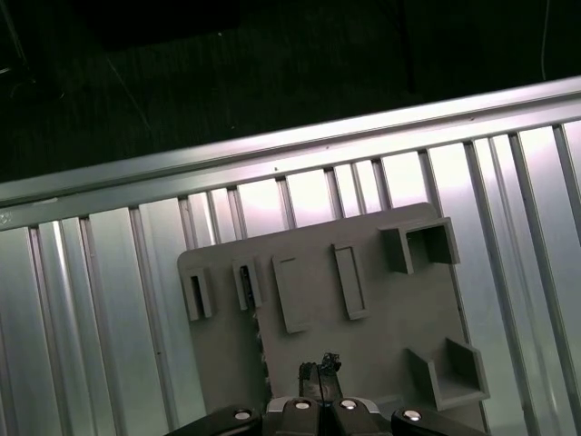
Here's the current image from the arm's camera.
(1) Tell me whether point (372,227) is closer to the camera than point (231,54).
Options: No | Yes
Solution: Yes
(2) How far is the grey fixture plate at (386,318) away from point (2,246)?
Options: 0.546 meters | 1.777 meters | 0.302 meters | 0.985 meters
Solution: 0.302 meters
(3) How far is the grey fixture plate at (386,318) from me, looking through this camera?
Options: 0.489 meters | 0.279 meters | 0.857 meters
Solution: 0.279 meters
(4) Estimate depth: point (162,238).
Options: 0.133 meters | 0.281 meters
Solution: 0.281 meters
